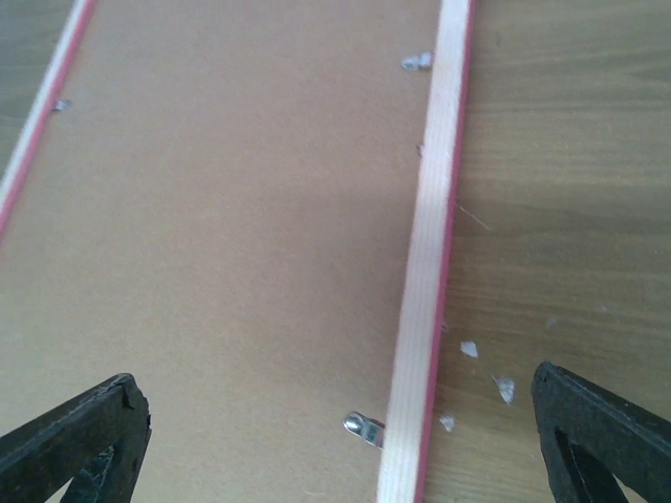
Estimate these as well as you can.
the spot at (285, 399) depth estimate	7 in
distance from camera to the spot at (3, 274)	11 in
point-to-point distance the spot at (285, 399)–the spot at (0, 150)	14 in
